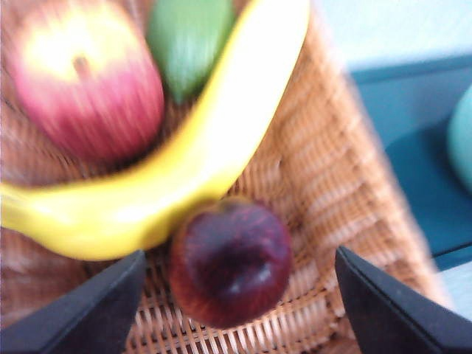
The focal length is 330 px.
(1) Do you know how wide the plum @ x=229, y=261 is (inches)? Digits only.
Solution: 2.2
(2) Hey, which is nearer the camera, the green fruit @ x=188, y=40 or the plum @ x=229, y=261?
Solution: plum
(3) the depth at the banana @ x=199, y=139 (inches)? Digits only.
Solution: 7.2
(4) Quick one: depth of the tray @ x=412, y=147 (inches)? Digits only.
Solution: 10.3
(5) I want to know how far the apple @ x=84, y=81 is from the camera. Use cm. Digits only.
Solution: 16.0
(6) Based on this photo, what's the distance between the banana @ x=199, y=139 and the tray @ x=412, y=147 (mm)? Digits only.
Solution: 176
